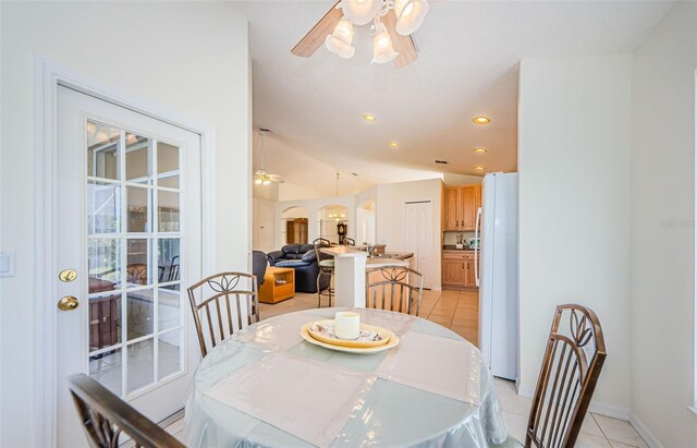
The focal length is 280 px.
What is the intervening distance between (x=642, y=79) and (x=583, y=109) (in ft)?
1.03

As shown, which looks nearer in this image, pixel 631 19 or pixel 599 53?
pixel 631 19

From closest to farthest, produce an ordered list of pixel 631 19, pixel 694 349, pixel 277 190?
pixel 694 349
pixel 631 19
pixel 277 190

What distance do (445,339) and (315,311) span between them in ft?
2.45

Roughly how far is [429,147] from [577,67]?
7.89 feet

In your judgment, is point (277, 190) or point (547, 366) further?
point (277, 190)

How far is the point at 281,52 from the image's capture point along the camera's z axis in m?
2.49

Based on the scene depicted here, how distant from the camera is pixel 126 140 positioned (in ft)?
5.38

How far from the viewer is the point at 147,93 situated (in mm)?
1638

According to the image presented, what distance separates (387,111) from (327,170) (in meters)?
6.04

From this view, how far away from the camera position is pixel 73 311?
55.8 inches

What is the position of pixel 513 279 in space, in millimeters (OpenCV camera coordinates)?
(1425, 480, 2443)

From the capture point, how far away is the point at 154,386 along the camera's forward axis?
69.0 inches

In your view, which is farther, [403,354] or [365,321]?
[365,321]

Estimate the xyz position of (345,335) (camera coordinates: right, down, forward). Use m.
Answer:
(-0.01, 0.47, 1.20)

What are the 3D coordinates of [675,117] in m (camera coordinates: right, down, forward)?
(1.76, -0.57, 1.52)

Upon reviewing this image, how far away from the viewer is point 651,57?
1727 millimetres

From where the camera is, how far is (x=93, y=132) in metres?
1.51

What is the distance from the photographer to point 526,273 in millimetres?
2166

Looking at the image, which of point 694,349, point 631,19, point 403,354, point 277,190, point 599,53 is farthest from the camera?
point 277,190

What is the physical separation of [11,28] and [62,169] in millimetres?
580

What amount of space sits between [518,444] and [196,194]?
2189 millimetres

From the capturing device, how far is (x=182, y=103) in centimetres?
183
